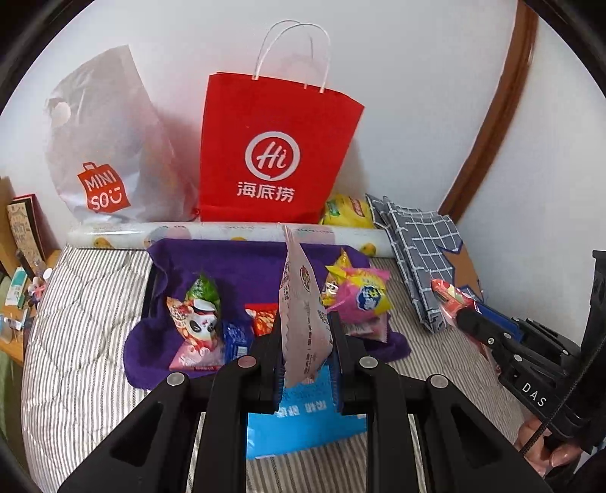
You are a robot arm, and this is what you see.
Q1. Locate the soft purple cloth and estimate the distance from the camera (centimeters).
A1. 235,266, 35.3 cm

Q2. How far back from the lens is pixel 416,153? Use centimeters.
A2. approximately 49.6 cm

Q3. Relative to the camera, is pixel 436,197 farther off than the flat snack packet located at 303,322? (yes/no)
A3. yes

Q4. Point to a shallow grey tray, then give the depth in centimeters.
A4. not in frame

